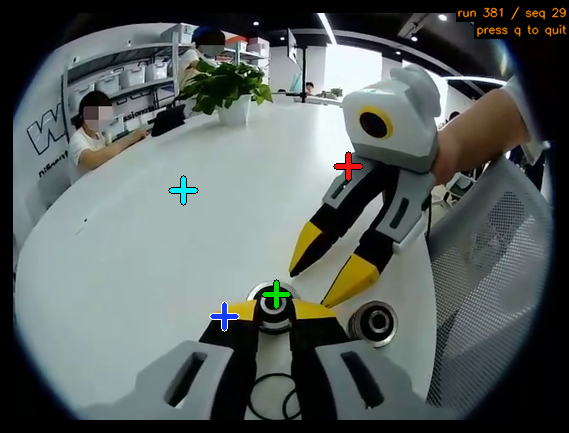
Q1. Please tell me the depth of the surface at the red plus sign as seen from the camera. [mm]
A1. It's roughly 159 mm from the lens.

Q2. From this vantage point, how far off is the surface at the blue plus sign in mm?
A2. 79 mm or so.

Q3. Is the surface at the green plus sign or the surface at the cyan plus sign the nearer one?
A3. Going with the surface at the green plus sign.

